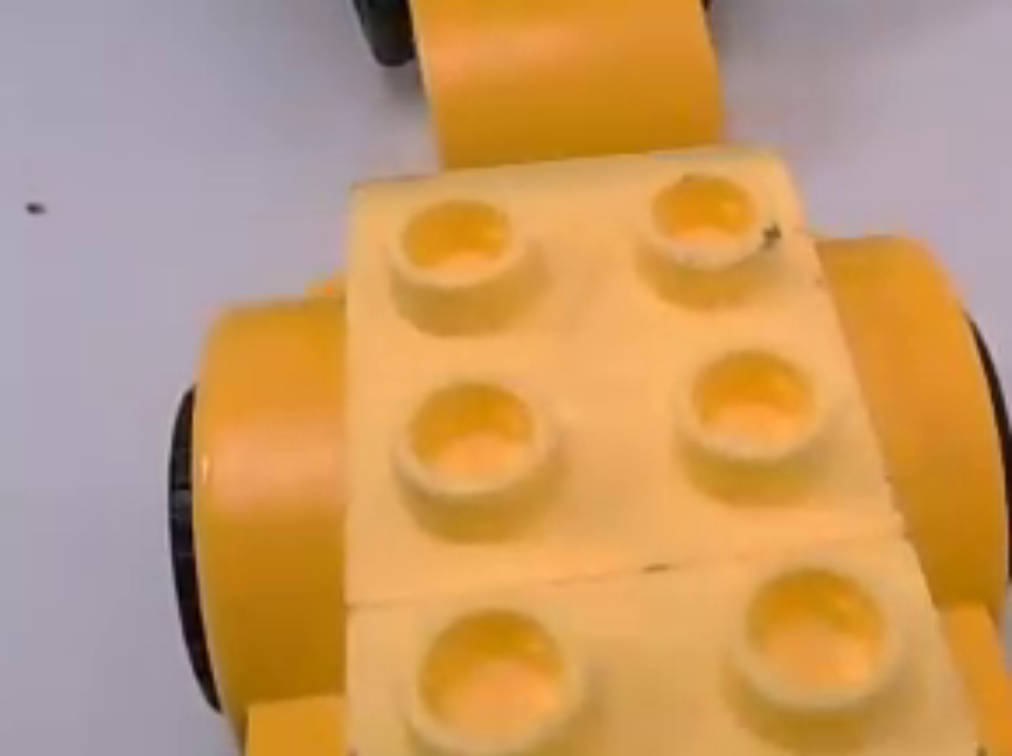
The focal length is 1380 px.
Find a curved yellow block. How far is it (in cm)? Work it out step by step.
Pixel: (271, 372)
Endpoints: (269, 306), (269, 698)
Size in the image = 698 - 306 = 392 px
Physical size ≈ 2.8 cm
Distance from the camera = focal length * physical size / size in the image = 1380 * 2.8 / 392 = 9.9 cm
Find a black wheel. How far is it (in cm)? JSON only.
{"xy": [180, 442], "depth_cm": 10.0}
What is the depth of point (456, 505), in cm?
7.8
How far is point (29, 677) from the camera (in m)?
0.116
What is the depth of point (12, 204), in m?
0.159
